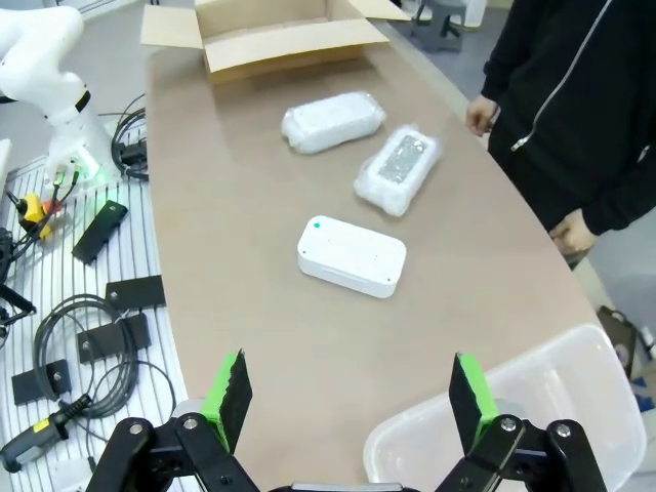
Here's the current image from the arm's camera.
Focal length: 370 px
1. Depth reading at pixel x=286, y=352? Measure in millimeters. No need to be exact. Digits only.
449
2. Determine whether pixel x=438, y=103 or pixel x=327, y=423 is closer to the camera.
pixel x=327, y=423
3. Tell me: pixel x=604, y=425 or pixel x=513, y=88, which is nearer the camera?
pixel x=604, y=425
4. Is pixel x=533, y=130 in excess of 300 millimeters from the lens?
yes
